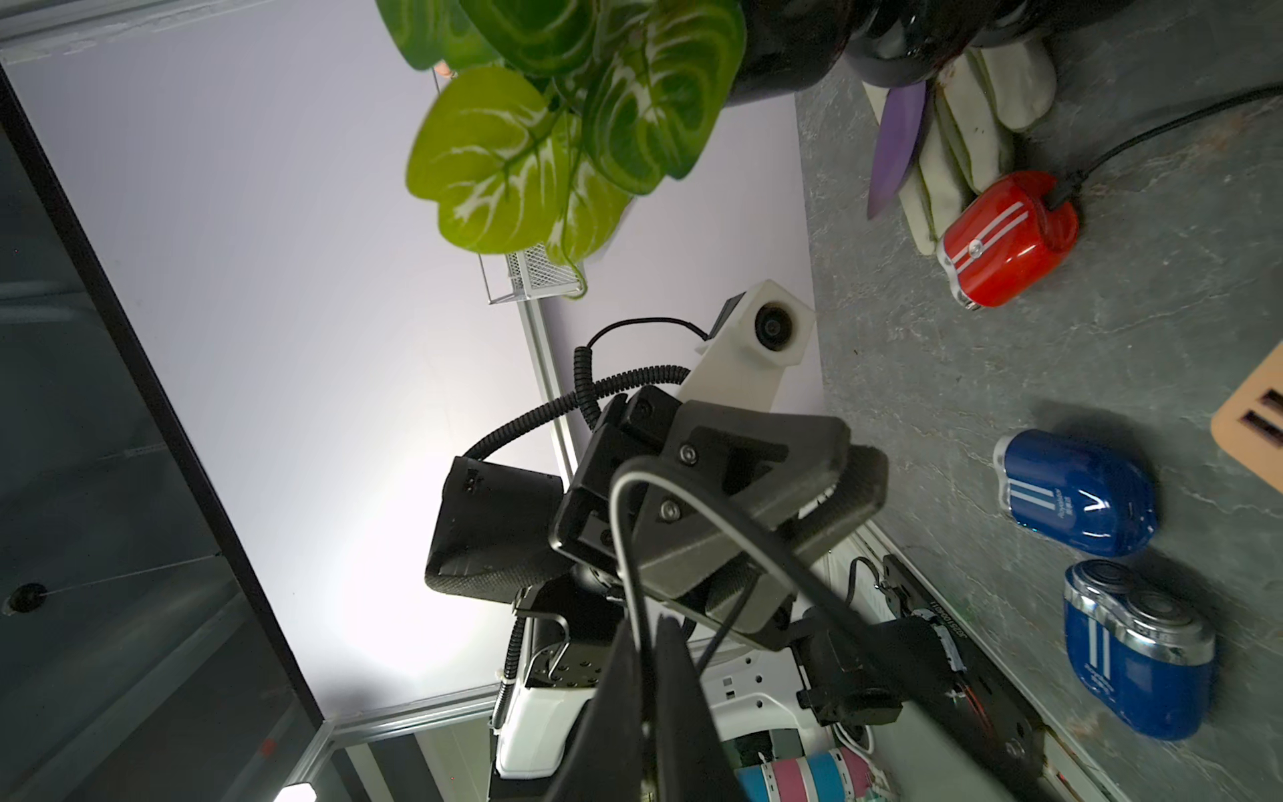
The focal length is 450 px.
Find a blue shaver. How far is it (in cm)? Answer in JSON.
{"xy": [1143, 644], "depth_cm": 21.0}
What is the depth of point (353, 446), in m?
0.684
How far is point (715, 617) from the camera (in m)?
0.150
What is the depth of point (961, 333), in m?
0.330
